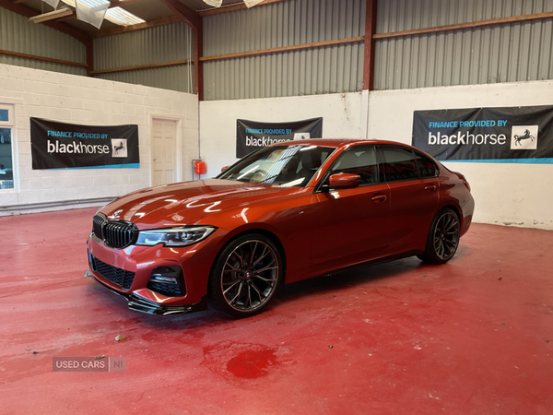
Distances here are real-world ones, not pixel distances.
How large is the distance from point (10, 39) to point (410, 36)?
11408 mm

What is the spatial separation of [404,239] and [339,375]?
7.17ft

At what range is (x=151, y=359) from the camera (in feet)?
8.96

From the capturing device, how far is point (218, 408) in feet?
7.28

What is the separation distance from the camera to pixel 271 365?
2.66m

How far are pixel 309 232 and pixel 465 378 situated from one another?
1.56 meters

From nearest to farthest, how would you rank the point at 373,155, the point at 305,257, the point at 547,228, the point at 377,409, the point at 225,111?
the point at 377,409
the point at 305,257
the point at 373,155
the point at 547,228
the point at 225,111

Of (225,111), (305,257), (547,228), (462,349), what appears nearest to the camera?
(462,349)

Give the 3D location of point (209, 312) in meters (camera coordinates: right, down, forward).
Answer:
(-0.55, 0.86, 3.53)

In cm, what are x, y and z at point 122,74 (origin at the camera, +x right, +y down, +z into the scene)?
(-508, -438, 1405)

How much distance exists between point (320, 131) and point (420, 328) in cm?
735

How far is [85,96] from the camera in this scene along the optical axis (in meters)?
9.31

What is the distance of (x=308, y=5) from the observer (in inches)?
404

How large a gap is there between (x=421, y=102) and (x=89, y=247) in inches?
290

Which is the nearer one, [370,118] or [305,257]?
[305,257]

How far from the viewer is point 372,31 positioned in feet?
30.7

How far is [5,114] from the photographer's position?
26.8 ft

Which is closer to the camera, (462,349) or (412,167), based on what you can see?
(462,349)

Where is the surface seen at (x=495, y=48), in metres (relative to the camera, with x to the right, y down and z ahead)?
(4.20, -3.05, 8.20)

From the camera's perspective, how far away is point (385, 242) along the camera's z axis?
422 cm

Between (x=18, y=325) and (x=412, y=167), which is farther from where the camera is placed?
(x=412, y=167)

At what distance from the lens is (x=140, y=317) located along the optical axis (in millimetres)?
3375

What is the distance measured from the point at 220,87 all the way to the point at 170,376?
10.4m
